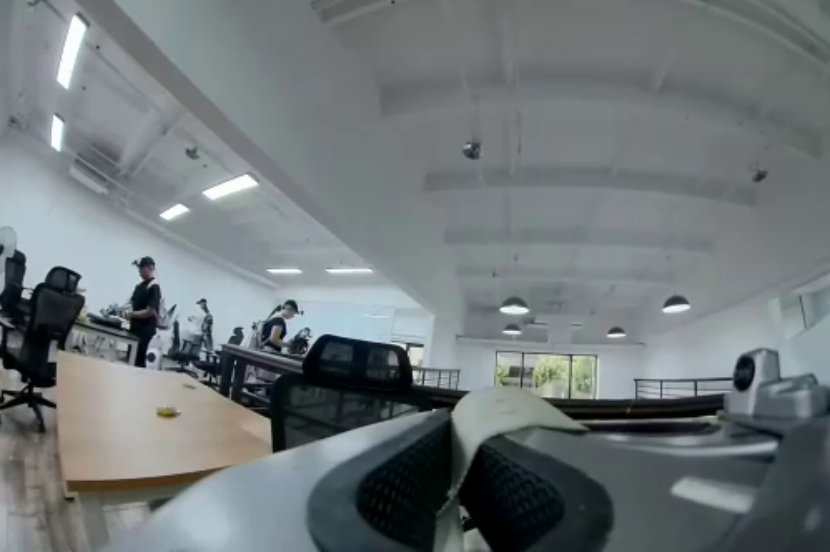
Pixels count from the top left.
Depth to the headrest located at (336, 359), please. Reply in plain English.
The headrest located at (336, 359) appears at a camera distance of 78.2 centimetres.
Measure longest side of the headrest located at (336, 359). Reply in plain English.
Judging from the image, the headrest located at (336, 359) is about 34.0 centimetres long.
